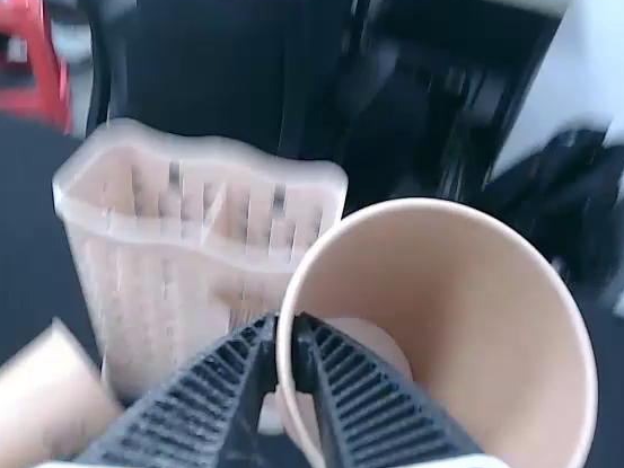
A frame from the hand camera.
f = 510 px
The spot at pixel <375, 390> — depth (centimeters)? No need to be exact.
10 cm

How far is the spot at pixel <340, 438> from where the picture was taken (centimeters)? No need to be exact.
9 cm

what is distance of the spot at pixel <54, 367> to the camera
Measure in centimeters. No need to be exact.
31 cm

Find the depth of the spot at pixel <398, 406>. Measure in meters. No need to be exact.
0.10 m

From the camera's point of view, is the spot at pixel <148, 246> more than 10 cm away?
Yes

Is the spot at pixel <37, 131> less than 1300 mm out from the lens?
Yes

